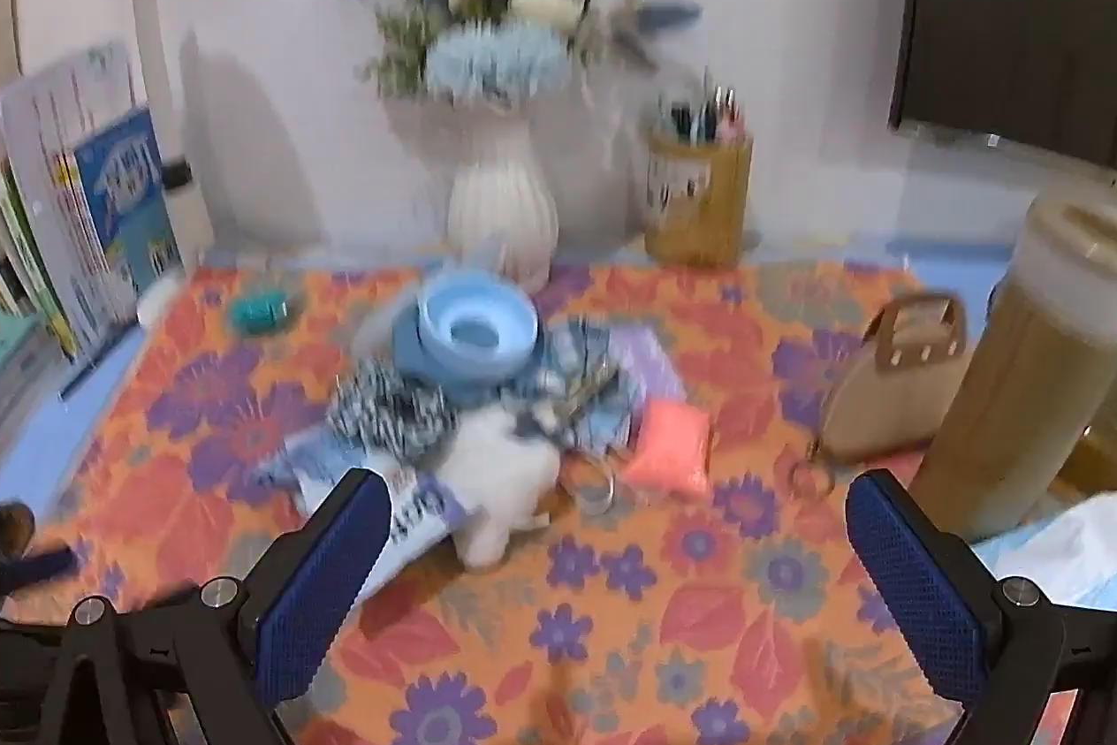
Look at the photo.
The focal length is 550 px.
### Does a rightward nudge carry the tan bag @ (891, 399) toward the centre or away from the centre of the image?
away from the centre

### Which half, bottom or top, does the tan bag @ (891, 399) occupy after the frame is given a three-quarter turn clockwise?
top

